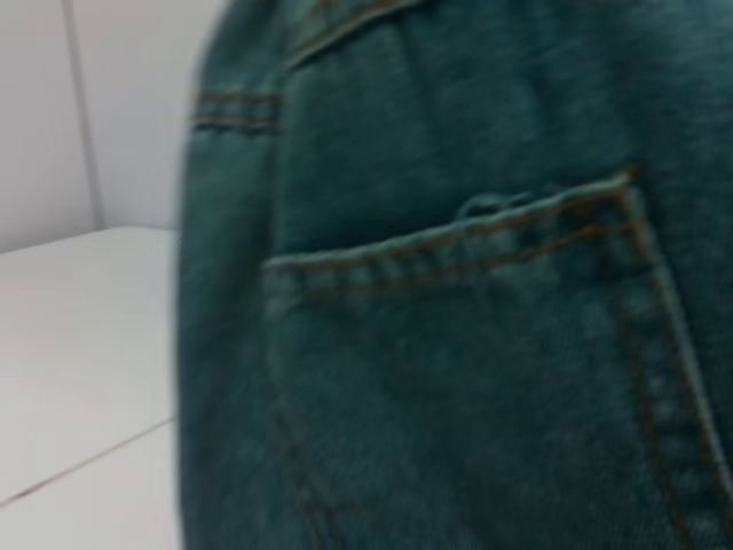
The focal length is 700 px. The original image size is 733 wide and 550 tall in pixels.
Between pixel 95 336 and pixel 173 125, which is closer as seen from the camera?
pixel 95 336

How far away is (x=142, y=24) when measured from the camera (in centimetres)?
85.8

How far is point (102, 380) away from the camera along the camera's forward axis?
0.493m

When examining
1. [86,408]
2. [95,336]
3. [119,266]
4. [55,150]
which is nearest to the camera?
[86,408]

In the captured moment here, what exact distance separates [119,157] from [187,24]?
22.5cm

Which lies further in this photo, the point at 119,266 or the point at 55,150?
the point at 55,150

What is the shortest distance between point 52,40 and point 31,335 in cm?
47.5

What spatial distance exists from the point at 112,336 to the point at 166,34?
434 millimetres

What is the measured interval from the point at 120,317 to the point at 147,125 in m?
0.380

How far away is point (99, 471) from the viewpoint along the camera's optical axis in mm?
378

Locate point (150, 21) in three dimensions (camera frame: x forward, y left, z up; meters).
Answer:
(0.851, 0.251, 0.311)

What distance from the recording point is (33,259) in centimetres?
87.9

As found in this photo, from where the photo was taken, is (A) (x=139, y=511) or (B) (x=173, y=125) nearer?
(A) (x=139, y=511)

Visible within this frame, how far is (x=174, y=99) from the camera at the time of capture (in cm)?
88.0

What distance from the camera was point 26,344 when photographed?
579mm

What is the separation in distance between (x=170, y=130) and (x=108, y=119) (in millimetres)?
101

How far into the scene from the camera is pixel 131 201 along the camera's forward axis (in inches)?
38.97

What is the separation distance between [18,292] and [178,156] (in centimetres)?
27.8

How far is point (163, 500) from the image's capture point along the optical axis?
0.348m

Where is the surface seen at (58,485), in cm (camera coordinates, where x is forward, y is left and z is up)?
(36.7, 15.6, -10.8)

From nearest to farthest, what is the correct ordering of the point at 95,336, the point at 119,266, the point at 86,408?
1. the point at 86,408
2. the point at 95,336
3. the point at 119,266

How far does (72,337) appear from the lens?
586mm

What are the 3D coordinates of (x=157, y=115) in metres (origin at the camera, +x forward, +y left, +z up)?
(0.903, 0.259, 0.211)
